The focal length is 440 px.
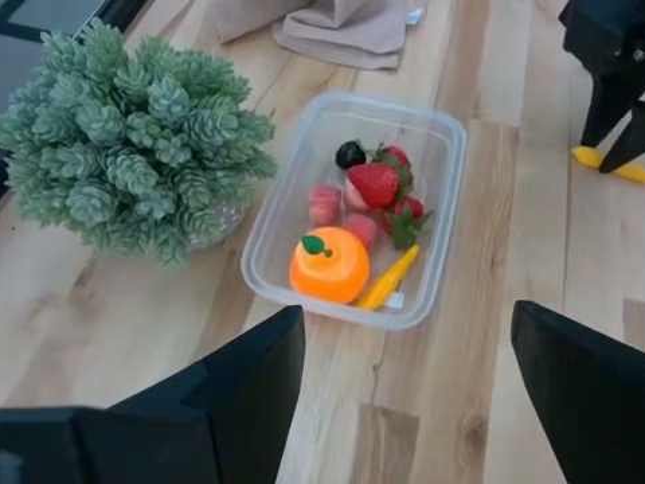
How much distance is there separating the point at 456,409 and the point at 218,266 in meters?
0.197

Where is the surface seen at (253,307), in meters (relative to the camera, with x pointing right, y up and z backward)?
(-0.049, -0.047, -0.319)

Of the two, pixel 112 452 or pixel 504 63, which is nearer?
pixel 112 452

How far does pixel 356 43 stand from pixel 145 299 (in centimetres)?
29.9

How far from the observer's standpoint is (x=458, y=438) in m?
0.267

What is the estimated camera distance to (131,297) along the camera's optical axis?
0.330 metres

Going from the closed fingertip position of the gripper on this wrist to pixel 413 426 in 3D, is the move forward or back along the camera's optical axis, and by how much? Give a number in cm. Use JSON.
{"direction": "forward", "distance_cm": 16.5}

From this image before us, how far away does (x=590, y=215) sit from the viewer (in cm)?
33.2

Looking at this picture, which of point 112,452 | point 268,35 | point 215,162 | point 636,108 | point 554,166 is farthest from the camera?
point 268,35

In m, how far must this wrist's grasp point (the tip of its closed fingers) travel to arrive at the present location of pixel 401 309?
0.205

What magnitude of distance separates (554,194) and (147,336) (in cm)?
33.2

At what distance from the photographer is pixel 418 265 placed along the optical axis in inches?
12.72

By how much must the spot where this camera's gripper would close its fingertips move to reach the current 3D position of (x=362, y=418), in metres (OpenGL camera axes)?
(0.005, -0.094, -0.170)

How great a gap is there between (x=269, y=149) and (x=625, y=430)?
35.3 centimetres

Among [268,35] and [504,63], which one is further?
[268,35]

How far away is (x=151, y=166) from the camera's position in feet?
0.829

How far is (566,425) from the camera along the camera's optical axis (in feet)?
0.255

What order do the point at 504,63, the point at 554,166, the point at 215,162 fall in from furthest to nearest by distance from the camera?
the point at 504,63, the point at 554,166, the point at 215,162

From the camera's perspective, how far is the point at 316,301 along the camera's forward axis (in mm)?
275

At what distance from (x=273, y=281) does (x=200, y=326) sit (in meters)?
0.059

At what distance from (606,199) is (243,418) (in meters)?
0.371

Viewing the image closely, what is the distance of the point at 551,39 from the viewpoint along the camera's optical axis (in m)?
0.429

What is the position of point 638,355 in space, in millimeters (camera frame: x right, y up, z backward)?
(54, -20, -69)

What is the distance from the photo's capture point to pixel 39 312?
1.080 ft

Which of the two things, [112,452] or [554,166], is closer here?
[112,452]

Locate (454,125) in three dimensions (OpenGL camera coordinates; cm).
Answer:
(9.9, 8.7, -31.7)

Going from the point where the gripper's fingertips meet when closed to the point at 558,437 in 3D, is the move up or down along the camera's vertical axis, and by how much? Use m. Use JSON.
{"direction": "down", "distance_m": 0.018}
